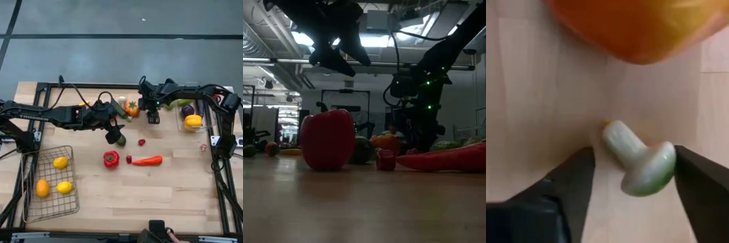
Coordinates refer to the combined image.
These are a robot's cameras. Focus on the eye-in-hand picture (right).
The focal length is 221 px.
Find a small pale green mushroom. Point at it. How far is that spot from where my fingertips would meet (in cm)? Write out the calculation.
Where the fingertips would meet: pixel (628, 159), depth ≈ 10.9 cm
Small pale green mushroom: pixel (637, 160), depth ≈ 9.2 cm
Forward = object depth - fingertip depth = 9.2 - 10.9 = -1.7 cm
Right of the fingertips ≈ 0.2 cm
Down from the fingertips ≈ -0.2 cm
Straight-line distance = √(forward² + right² + down²) = √((-1.7)² + 0.2² + (-0.2)²) = 1.7 cm
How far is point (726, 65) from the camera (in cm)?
10.9
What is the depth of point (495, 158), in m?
0.100
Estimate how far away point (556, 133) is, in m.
0.102
